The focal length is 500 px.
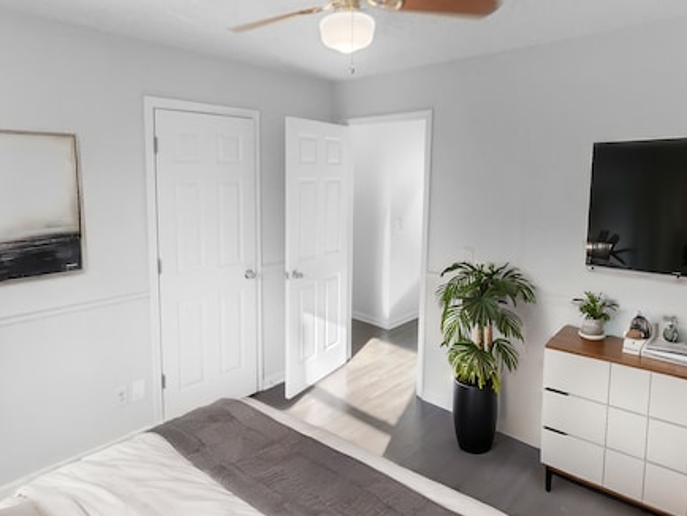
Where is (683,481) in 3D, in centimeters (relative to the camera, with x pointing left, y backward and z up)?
(-155, -230, -103)

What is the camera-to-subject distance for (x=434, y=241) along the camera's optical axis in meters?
3.53

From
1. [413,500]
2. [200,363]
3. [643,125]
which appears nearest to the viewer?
[413,500]

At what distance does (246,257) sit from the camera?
3.59m

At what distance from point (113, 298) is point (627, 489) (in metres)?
2.92

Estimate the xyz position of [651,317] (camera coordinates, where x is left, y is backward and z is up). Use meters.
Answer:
(-1.61, -2.64, -0.31)

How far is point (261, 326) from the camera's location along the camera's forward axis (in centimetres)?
378

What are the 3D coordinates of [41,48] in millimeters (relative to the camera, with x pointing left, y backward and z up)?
(1517, -2457, 1053)

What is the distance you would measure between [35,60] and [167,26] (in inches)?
26.4

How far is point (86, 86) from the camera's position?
8.70 feet

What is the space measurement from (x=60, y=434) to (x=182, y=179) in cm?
165

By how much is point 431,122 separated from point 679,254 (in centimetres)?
168

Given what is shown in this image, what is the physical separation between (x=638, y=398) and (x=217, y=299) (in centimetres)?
255

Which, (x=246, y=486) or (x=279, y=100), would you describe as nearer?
(x=246, y=486)

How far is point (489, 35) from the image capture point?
2.75 m

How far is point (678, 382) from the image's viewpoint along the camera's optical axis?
2271 millimetres

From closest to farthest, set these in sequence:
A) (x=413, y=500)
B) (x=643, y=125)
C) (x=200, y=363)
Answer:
(x=413, y=500)
(x=643, y=125)
(x=200, y=363)

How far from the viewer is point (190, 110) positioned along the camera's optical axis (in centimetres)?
314

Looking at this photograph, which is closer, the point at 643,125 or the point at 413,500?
the point at 413,500

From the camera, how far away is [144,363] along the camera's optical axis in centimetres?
308

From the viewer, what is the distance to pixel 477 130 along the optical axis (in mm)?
3235

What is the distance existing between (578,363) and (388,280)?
3.03 meters

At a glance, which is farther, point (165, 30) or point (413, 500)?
point (165, 30)
